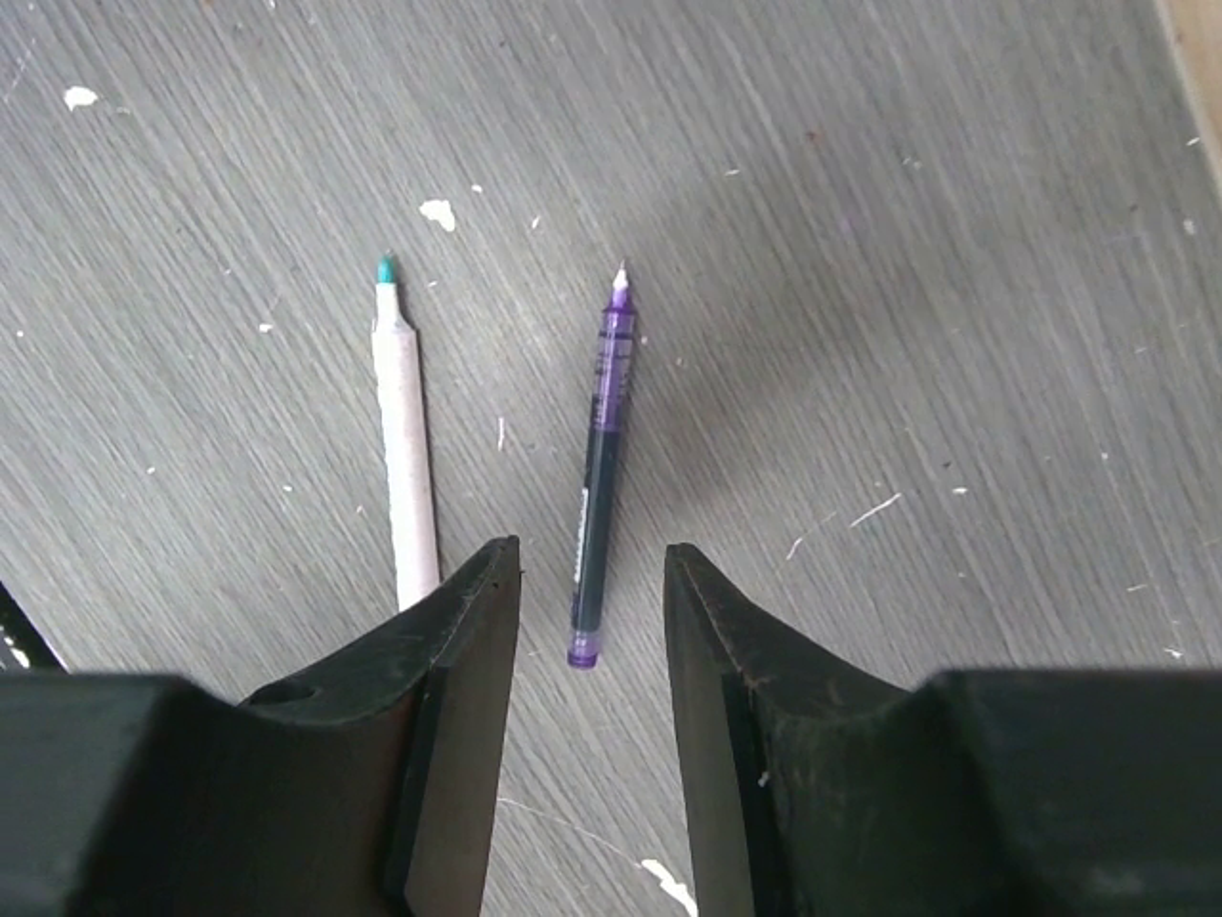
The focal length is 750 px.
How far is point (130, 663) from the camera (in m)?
0.252
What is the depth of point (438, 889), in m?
0.079
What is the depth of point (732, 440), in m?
0.222
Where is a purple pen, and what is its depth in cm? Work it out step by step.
Position in the image: (617, 316)
Endpoints: (579, 668), (624, 265)
Size in the image = sqrt((624 - 579)^2 + (668 - 265)^2) = 406 px
Physical size ≈ 12.2 cm
Depth = focal length * physical size / size in the image = 750 * 12.2 / 406 = 22.5 cm
